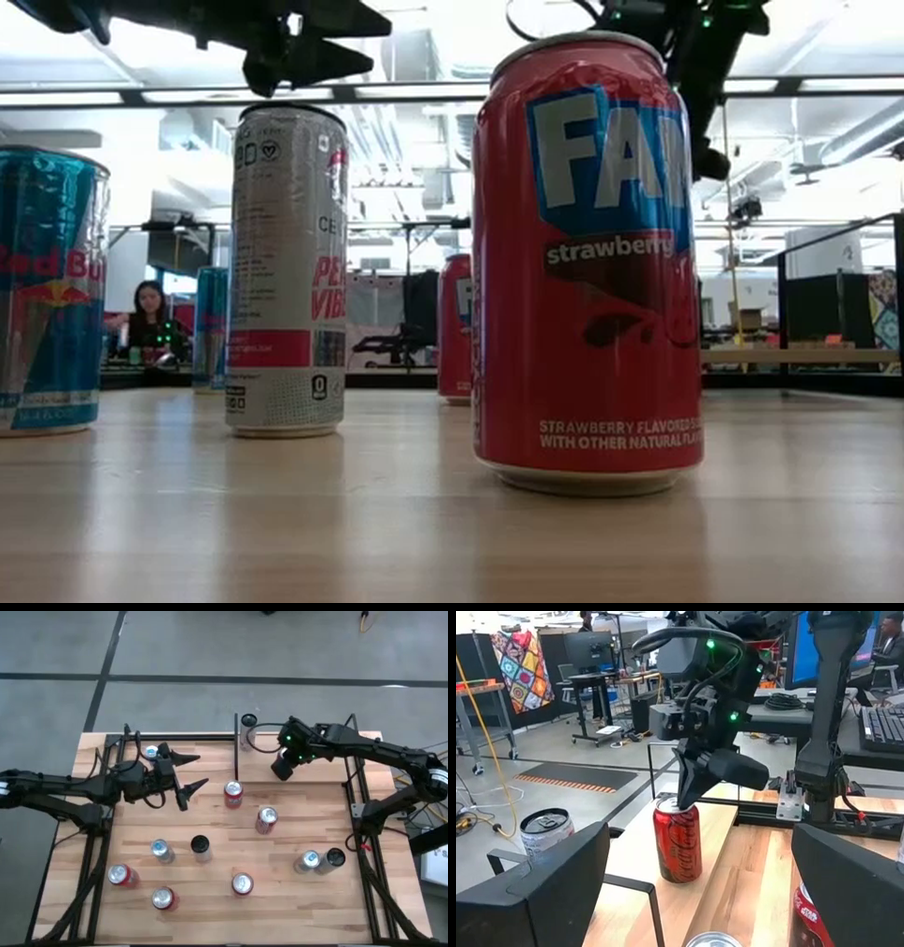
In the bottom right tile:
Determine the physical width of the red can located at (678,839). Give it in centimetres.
6.3

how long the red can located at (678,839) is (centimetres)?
12.7

